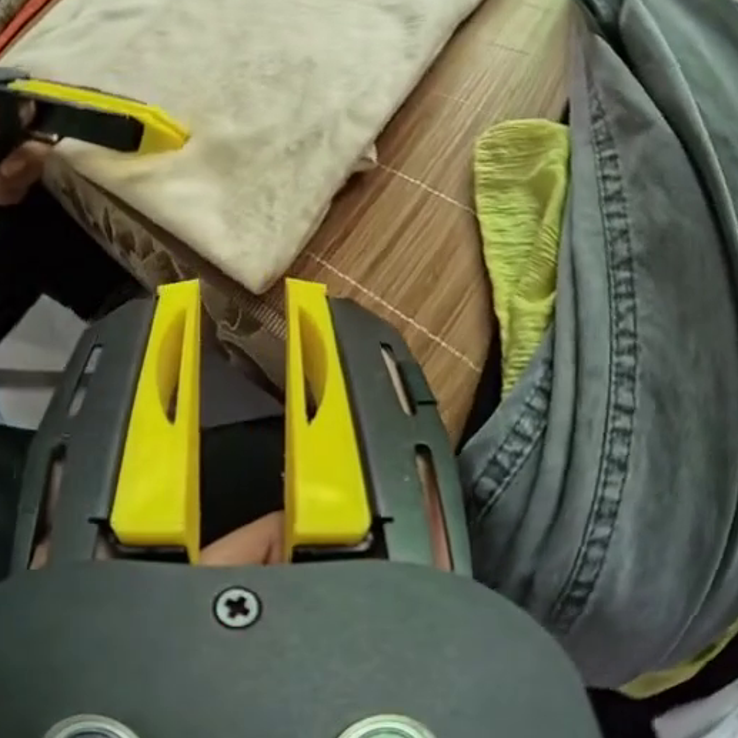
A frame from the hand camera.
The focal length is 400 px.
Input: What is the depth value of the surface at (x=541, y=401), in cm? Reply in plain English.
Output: The surface at (x=541, y=401) sits 16.2 cm from the camera.
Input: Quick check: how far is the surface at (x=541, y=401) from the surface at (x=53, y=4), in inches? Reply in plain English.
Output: In the real scene, the surface at (x=541, y=401) and the surface at (x=53, y=4) are separated by 31.9 in, point to point.
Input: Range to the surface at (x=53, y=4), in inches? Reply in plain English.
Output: The distance between the lens and the surface at (x=53, y=4) is 12.1 in.
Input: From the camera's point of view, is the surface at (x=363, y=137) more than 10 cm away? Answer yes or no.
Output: Yes.
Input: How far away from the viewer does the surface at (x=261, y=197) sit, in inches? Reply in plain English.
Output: In camera coordinates, the surface at (x=261, y=197) has a depth of 7.7 in.
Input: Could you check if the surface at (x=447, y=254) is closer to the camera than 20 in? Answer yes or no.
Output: Yes.
